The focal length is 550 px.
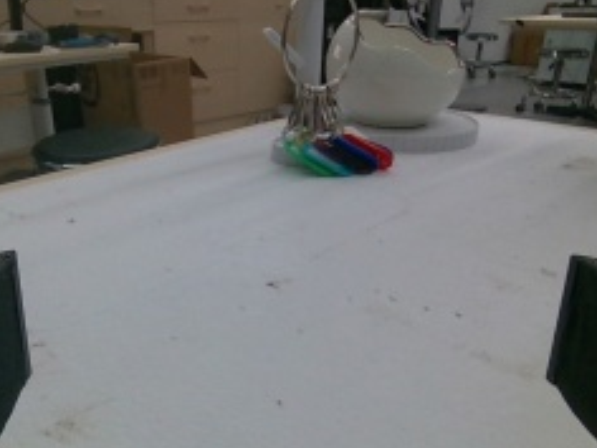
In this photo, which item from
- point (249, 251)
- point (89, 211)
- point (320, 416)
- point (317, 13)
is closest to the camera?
point (320, 416)

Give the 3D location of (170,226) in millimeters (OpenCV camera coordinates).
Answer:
(-83, 2, 347)

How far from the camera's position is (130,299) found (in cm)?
25.9

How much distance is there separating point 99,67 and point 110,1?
1.045ft

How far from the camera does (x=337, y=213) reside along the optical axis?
0.381 m

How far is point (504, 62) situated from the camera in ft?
12.533

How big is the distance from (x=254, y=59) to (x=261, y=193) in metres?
2.816

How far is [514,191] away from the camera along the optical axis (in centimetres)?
43.9

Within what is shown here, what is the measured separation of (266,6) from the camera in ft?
10.024

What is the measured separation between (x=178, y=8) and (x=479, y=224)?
2597 mm

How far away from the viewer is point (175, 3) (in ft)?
8.630

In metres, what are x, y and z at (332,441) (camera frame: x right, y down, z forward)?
(0.011, 0.072, 0.182)

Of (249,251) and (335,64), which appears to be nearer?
(249,251)

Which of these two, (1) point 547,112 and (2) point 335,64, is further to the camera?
(1) point 547,112

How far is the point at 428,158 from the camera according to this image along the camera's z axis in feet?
1.705

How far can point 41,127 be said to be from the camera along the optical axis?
2.036m

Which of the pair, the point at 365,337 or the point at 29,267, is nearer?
the point at 365,337

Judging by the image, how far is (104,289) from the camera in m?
0.268

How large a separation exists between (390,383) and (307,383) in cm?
3.2

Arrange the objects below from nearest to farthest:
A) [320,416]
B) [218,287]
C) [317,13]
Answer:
1. [320,416]
2. [218,287]
3. [317,13]

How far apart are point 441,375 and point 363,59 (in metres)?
0.370

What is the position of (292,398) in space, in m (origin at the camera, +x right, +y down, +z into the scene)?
(-0.003, 0.064, 0.200)

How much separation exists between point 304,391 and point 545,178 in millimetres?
348
